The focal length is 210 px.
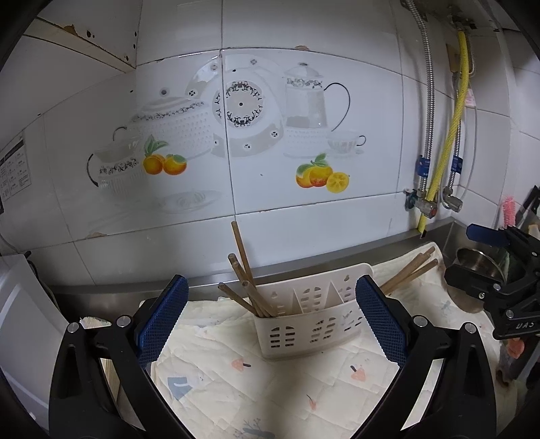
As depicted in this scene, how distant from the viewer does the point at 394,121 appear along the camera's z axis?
313 millimetres

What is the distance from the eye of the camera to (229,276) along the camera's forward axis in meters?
0.354

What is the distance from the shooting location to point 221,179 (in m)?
0.291

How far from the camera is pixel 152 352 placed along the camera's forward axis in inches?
2.46

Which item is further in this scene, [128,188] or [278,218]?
[278,218]

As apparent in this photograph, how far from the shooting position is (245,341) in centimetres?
33.5

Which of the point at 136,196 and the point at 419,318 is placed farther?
the point at 136,196

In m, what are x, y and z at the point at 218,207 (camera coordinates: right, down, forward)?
(-0.081, -0.017, 0.309)

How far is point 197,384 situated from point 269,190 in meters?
0.348

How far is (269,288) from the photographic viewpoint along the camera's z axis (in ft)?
0.961

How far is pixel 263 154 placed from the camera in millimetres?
290

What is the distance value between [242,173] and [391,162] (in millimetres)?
287

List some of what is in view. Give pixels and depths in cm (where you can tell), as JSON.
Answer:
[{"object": "steel pot", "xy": [473, 266]}, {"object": "cloth", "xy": [263, 381], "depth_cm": 26.4}, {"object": "white appliance", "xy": [17, 304]}, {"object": "white plastic utensil caddy", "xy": [305, 324], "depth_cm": 25.5}]

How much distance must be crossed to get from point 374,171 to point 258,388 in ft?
1.419

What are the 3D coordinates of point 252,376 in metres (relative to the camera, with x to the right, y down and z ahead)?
(-0.033, 0.264, 0.274)

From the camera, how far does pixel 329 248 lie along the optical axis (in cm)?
39.8

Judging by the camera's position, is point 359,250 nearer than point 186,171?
No

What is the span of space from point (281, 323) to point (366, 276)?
18.1cm
